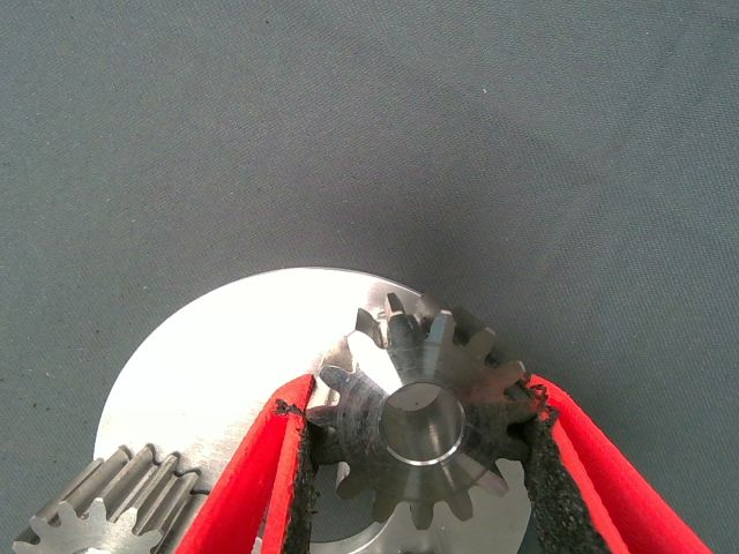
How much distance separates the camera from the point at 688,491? 14.9 cm.
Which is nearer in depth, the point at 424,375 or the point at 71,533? The point at 424,375.
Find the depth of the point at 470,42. 12.8 cm.
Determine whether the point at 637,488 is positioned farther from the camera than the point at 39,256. No.
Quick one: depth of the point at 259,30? 12.4 cm.
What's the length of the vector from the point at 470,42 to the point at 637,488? 11.8 cm.
